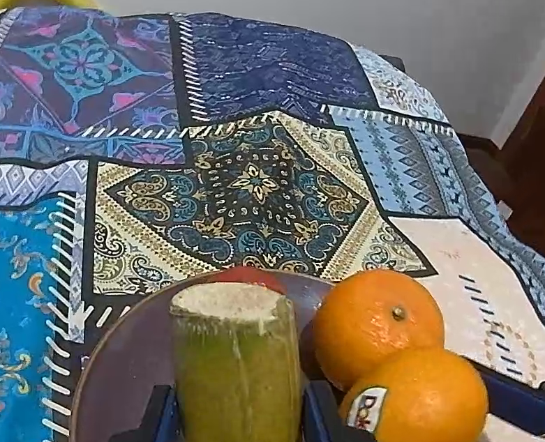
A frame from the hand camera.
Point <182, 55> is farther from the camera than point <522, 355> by 16.2 cm.
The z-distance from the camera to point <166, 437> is 8.9 cm.
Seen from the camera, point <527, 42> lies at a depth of 164.1 cm.
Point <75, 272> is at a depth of 21.4 cm.
